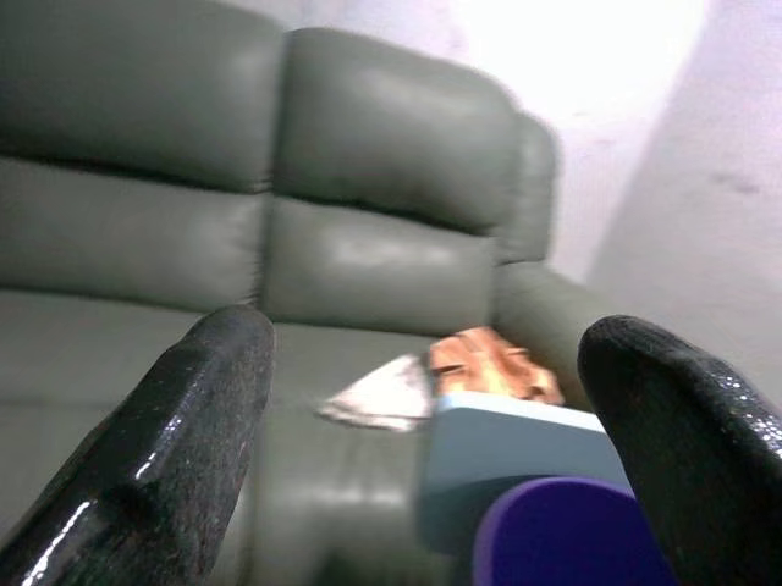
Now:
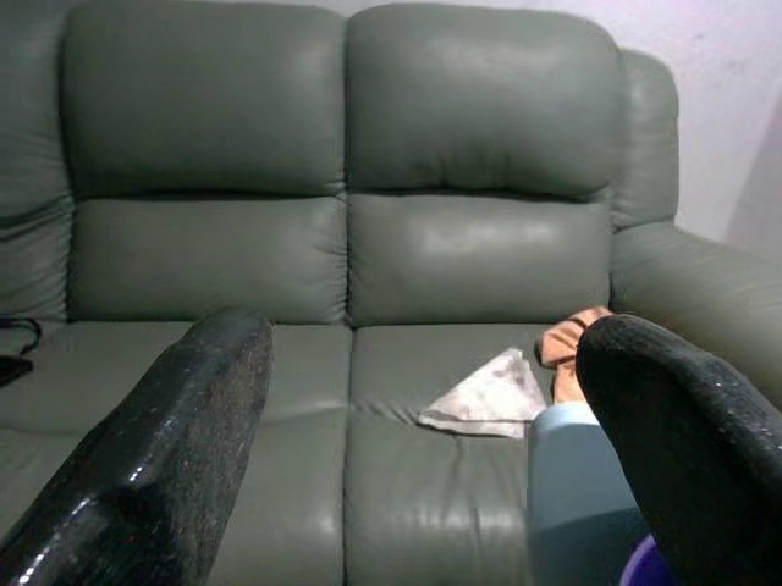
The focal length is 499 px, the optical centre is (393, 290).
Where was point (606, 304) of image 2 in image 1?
[488, 325]
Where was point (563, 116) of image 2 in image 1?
[470, 159]
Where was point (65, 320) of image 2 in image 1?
out of view
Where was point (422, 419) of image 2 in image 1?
[321, 410]
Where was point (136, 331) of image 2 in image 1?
[26, 302]
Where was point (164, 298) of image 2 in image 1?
[63, 271]
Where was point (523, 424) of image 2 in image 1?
[410, 419]
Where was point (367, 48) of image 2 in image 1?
[306, 65]
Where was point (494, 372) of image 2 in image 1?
[388, 375]
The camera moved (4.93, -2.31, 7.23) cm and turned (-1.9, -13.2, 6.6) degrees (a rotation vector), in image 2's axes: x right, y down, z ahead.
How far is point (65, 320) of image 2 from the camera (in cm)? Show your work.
Match in image 1: out of view, so can't triangulate
Estimated depth ≈ 89.5 cm
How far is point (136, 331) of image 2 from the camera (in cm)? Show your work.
Match in image 1: (26, 302)
Lens distortion: small
Without the rotation = (26, 302) rotated by (1.9, 13.2, -6.6) degrees = (182, 316)
Shift in x = 182 - 136 = 46 px
Pixels from centre = 182 - 393 = -211 px
Depth = (focal length * move right - pixels from centre * move ahead) / shift = (499 * 4.93 - (-211) * 7.23) / 46 = (2460.07 - (-1525.53)) / 46 = 3985.6 / 46 = 86.6 cm
